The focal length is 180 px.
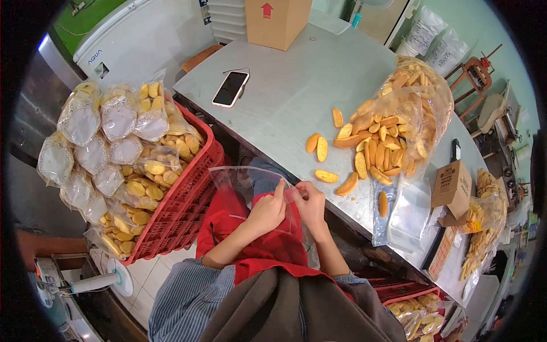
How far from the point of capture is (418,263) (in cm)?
44.7

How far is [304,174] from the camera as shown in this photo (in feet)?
1.67

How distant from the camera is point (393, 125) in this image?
1.770 feet

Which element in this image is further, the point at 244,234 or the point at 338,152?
the point at 338,152

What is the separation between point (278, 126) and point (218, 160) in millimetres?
248

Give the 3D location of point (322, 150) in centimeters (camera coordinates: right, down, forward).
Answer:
(13.9, -7.1, 52.1)

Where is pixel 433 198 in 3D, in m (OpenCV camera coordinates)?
(0.661, 0.106, 0.510)

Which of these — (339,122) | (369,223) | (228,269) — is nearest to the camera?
(228,269)

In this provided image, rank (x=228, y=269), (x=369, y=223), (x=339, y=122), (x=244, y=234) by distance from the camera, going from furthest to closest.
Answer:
1. (x=339, y=122)
2. (x=369, y=223)
3. (x=244, y=234)
4. (x=228, y=269)

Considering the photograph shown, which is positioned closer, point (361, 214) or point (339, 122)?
point (361, 214)

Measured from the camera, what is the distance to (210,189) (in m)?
0.73

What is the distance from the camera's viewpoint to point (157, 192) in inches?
17.81

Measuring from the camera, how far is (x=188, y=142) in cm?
45.8

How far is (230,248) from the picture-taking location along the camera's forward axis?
1.075ft

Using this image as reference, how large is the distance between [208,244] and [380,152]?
2.065ft

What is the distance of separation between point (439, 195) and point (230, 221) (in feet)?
2.69

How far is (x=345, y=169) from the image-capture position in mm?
521

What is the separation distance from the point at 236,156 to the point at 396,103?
854 millimetres

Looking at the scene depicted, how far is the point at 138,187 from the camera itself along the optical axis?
0.41 metres

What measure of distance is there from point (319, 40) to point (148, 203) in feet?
3.34

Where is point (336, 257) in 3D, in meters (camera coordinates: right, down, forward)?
(0.145, 0.205, 0.375)

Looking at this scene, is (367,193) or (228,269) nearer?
(228,269)

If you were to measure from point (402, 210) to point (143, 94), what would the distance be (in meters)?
0.92
